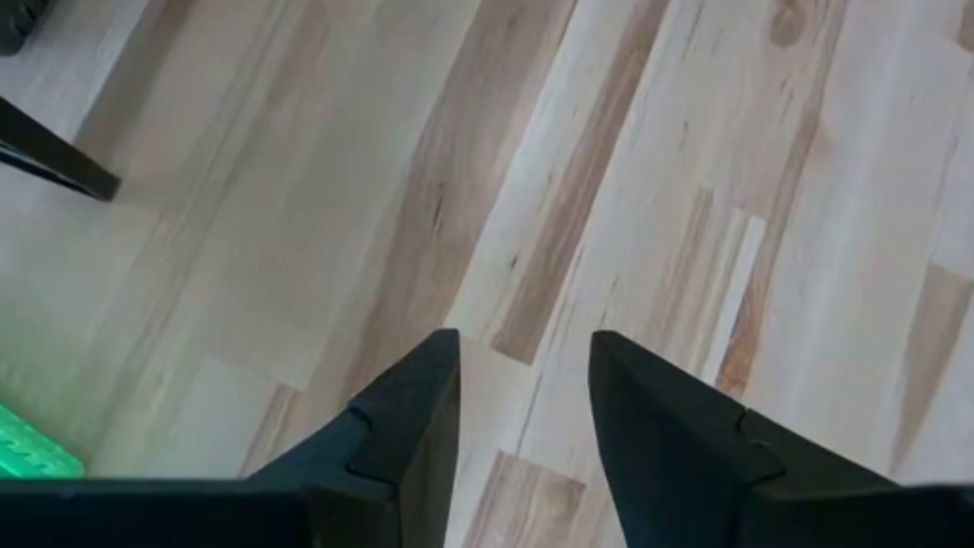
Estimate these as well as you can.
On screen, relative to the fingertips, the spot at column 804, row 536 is lower.
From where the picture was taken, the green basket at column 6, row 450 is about 20.4 cm away.
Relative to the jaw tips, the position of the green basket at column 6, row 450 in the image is lower.
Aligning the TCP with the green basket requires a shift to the left.
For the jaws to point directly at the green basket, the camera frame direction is down.
